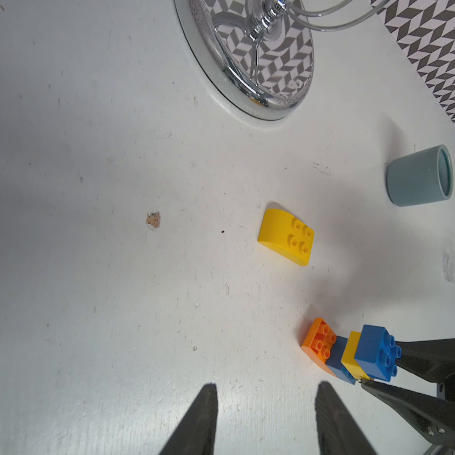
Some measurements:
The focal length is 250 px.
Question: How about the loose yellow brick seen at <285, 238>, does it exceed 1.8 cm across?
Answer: Yes.

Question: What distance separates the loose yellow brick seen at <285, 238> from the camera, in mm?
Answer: I'd estimate 241 mm.

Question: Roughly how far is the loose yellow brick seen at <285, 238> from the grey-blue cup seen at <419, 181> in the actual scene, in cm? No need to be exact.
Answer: Roughly 27 cm in a straight line.

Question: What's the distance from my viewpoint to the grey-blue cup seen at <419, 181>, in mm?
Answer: It's 382 mm away.

